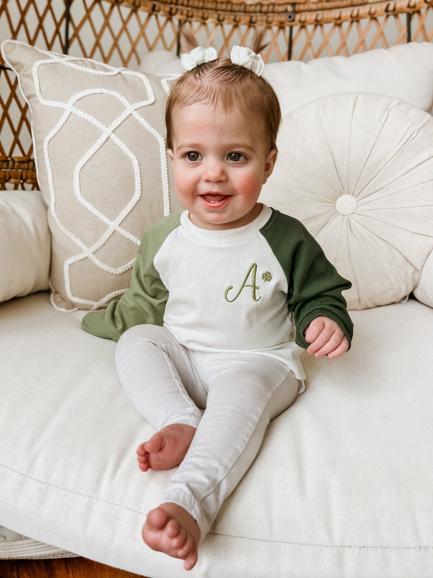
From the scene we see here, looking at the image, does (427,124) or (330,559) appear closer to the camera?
(330,559)

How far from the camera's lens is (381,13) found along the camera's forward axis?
1417mm

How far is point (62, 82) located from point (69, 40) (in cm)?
57

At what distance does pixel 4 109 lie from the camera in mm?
1269

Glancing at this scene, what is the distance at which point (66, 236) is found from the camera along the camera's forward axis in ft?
3.32

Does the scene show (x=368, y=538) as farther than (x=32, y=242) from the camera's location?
No

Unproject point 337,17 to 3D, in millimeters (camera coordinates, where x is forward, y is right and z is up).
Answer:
(1468, 362, 813)

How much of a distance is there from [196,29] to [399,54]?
0.71 meters

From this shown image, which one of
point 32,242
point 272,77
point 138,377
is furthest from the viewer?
point 272,77

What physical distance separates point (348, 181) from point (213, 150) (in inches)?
19.1

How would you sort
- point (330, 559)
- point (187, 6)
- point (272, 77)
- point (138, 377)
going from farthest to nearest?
point (187, 6)
point (272, 77)
point (138, 377)
point (330, 559)

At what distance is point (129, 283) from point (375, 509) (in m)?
0.67

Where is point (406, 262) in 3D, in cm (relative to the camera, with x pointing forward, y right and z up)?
(108, 42, 6)

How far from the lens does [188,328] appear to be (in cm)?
85

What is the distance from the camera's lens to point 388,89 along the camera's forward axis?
1.17 metres

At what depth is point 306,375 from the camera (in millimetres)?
854

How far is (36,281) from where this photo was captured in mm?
1034

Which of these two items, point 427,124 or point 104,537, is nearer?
point 104,537

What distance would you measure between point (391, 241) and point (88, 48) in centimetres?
131

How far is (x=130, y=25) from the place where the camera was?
177cm

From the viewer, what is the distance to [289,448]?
2.12 feet

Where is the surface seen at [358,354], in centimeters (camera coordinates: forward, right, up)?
(88, 25, -12)

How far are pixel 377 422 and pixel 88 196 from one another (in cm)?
69
